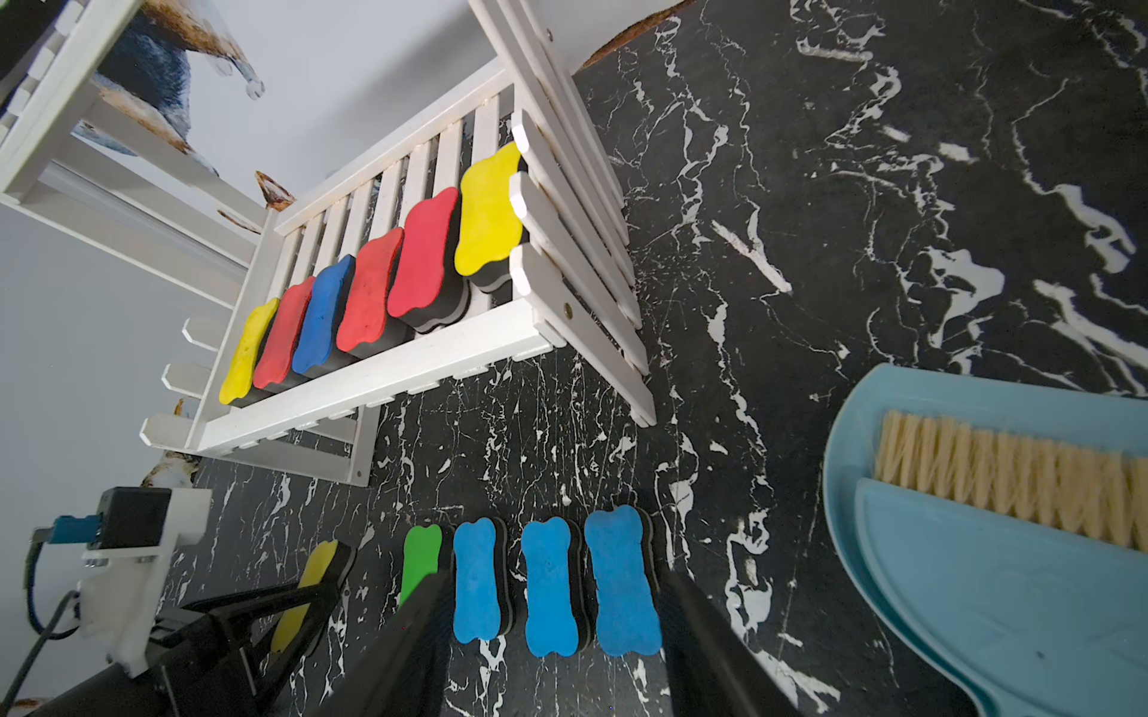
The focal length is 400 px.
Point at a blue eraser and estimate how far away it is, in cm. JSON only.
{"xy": [628, 623], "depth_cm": 22.1}
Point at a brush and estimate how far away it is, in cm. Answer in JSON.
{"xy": [946, 449], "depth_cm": 18.9}
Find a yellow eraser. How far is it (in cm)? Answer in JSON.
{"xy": [237, 384], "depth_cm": 26.3}
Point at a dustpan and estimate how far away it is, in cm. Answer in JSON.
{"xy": [1014, 601], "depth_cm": 15.9}
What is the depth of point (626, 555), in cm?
23.3
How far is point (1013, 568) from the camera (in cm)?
16.2
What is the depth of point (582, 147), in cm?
26.6
